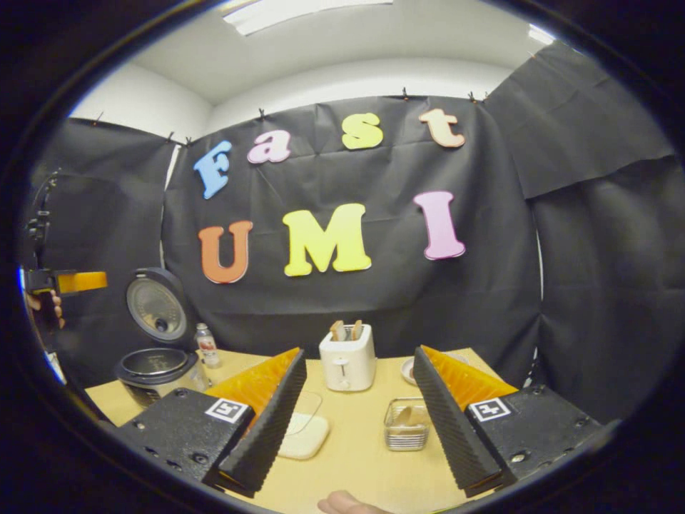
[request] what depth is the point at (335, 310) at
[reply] About 89 centimetres.
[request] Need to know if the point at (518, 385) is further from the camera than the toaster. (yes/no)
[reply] Yes.
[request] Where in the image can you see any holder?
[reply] (405, 422)
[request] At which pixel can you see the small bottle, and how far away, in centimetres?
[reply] (207, 346), 65 centimetres
